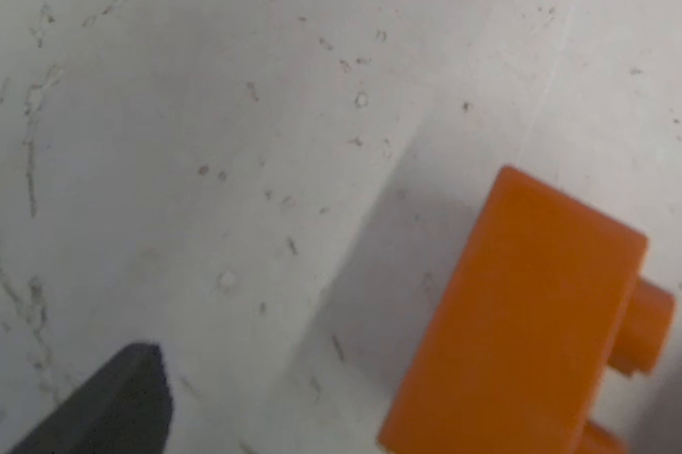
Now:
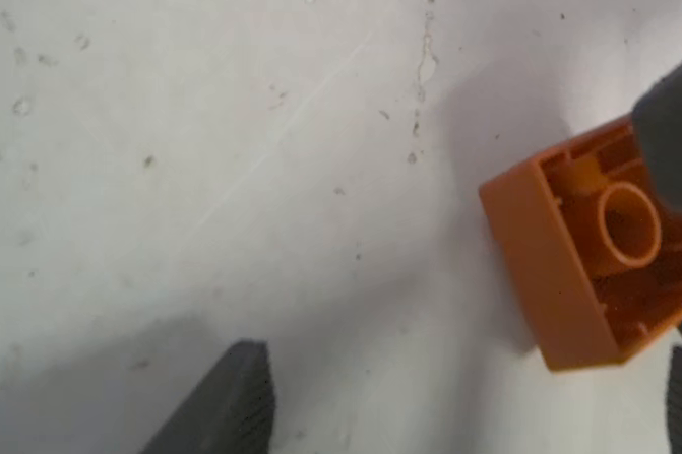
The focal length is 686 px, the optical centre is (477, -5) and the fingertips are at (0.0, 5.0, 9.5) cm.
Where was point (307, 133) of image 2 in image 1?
[585, 33]
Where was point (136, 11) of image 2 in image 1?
out of view
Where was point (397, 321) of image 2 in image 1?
out of view
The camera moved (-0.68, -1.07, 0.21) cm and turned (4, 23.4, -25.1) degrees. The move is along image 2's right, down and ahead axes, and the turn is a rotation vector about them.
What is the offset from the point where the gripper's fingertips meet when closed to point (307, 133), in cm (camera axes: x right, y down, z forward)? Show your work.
Match in image 1: (585, 33)
Lens distortion: small, but non-square pixels can throw off triangulation
Depth by eye ~ 12.0 cm
Right of the camera = (x - centre x) * depth / focal length = (307 - 477) * 12.0 / 686 = -3.0 cm
Down from the camera = (y - centre y) * depth / focal length = (133 - (-5)) * 12.0 / 686 = 2.4 cm
Offset = (right, down, depth) - fingertips = (-3.0, 2.4, 12.0) - (0.0, 5.0, 9.5) = (-3.0, -2.6, 2.5) cm
Between the fingers? no
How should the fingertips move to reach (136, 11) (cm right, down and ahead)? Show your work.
Match in image 1: out of view, so can't triangulate
Depth by eye ~ 11.4 cm
Right of the camera = (x - centre x) * depth / focal length = (136 - 477) * 11.4 / 686 = -5.7 cm
Down from the camera = (y - centre y) * depth / focal length = (11 - (-5)) * 11.4 / 686 = 0.3 cm
Offset = (right, down, depth) - fingertips = (-5.7, 0.3, 11.4) - (0.0, 5.0, 9.5) = (-5.7, -4.7, 1.9) cm
Between the fingers? no
